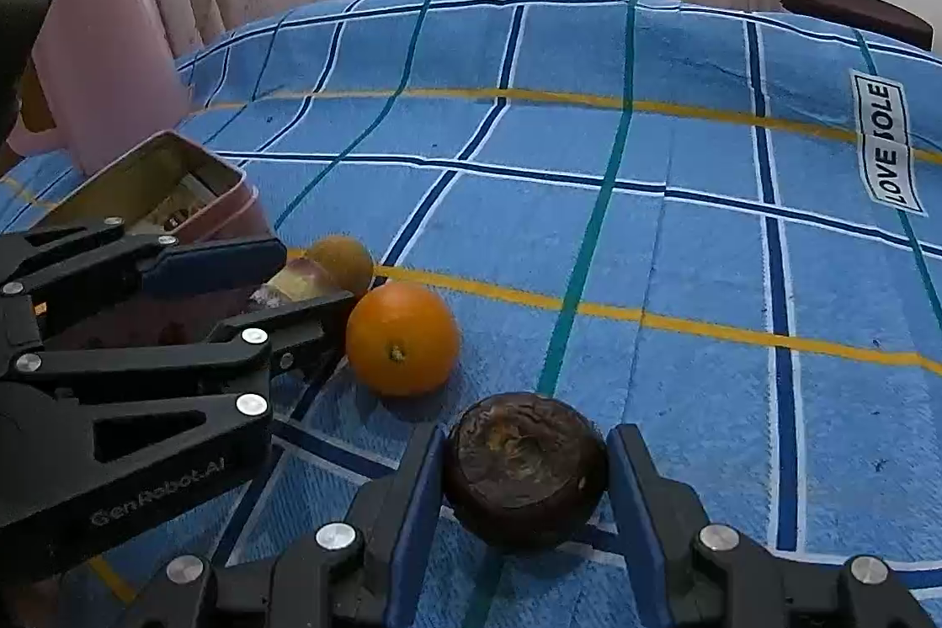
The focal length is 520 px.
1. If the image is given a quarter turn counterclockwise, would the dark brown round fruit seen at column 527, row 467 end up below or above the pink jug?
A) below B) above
B
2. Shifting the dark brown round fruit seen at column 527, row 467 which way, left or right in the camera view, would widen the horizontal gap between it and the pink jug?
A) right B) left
A
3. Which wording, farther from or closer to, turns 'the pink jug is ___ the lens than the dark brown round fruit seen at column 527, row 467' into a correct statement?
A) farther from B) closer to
A
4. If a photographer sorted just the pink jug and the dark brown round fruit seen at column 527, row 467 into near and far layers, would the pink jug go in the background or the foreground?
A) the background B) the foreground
A
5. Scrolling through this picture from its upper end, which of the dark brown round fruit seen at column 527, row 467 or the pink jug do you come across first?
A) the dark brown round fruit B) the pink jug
B
